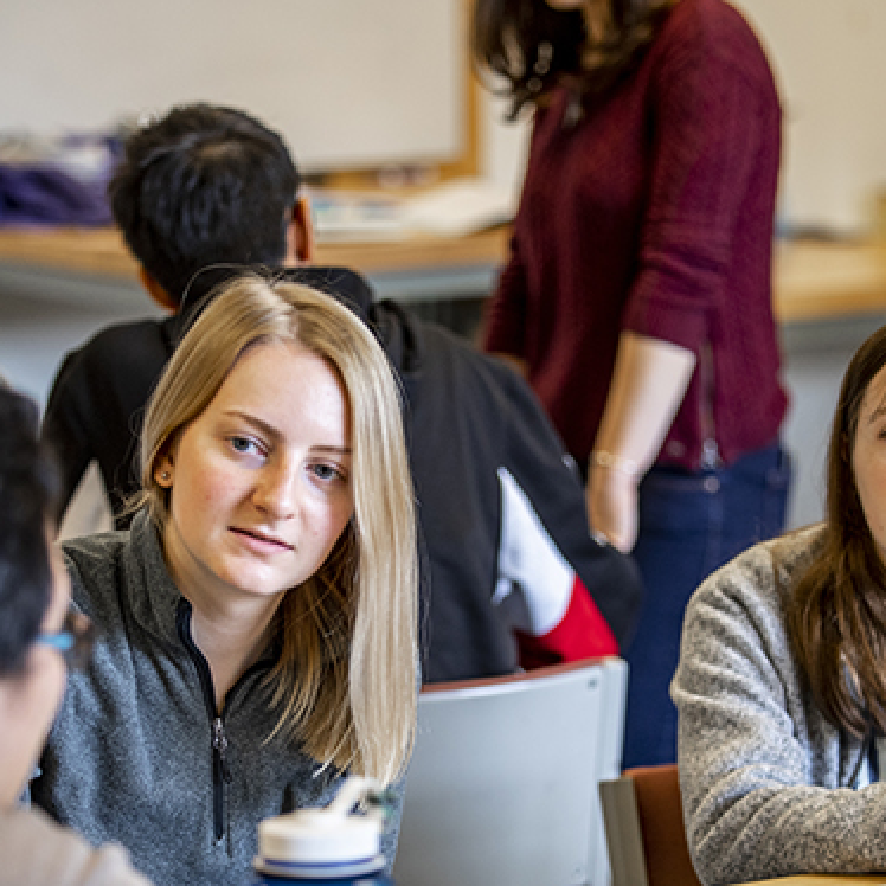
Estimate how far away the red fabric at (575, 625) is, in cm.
340.5
